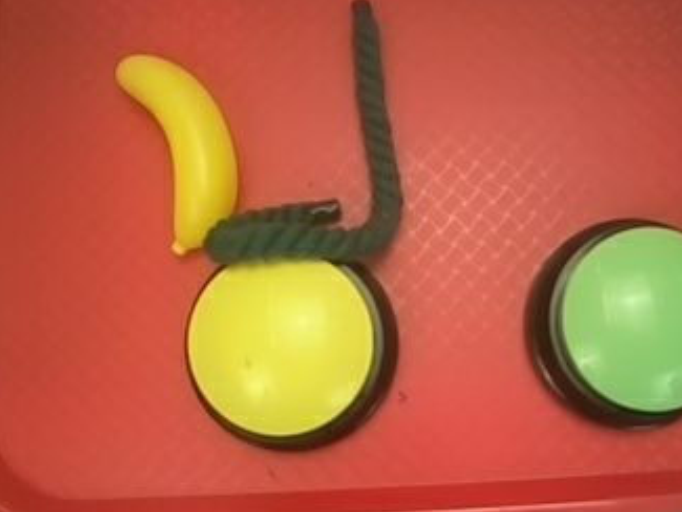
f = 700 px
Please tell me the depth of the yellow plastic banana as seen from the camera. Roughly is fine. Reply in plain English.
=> The depth of the yellow plastic banana is 30 cm.
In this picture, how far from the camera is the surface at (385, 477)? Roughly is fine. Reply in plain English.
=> The surface at (385, 477) has a depth from the camera of 28 cm.
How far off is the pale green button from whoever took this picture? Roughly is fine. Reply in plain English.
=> From where the picture was taken, the pale green button is about 25 cm away.
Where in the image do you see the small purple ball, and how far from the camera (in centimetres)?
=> There isn't a small purple ball in this view.
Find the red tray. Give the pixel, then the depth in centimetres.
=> (634, 61), 30 cm
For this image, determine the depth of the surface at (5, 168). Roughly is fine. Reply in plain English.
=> The surface at (5, 168) lies at roughly 33 cm from the camera.
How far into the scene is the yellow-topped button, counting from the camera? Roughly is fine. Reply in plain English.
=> Seen from the camera, the yellow-topped button lies at a depth of 26 cm.
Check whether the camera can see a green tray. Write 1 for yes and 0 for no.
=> 0
